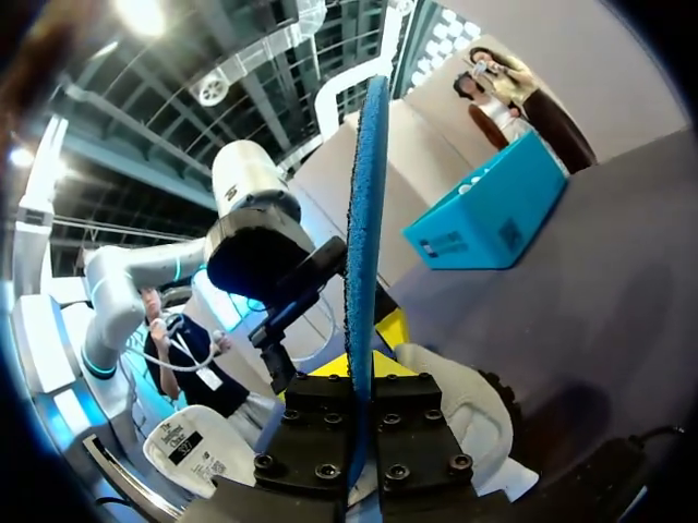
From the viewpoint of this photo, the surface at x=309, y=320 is 206 centimeters away.
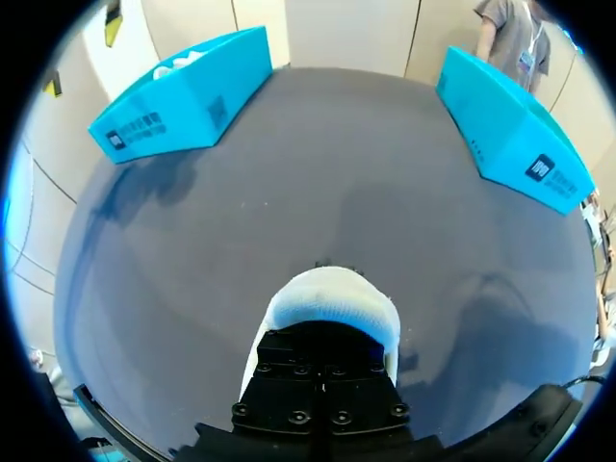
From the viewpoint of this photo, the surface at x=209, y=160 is 24 centimeters away.
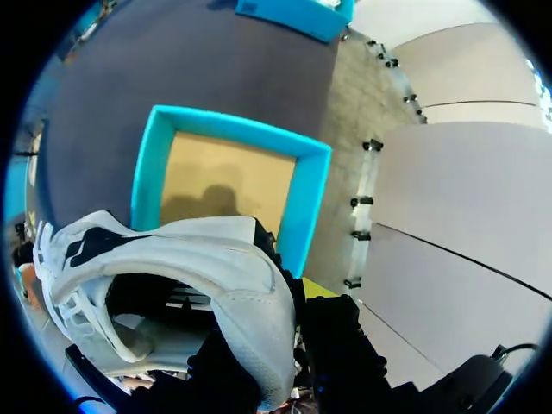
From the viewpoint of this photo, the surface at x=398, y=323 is 105 centimeters away.
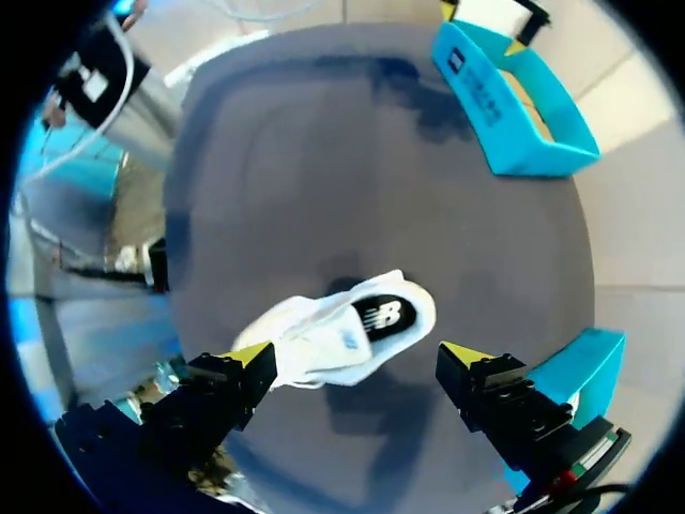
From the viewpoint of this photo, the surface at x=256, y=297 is 32 centimeters away.
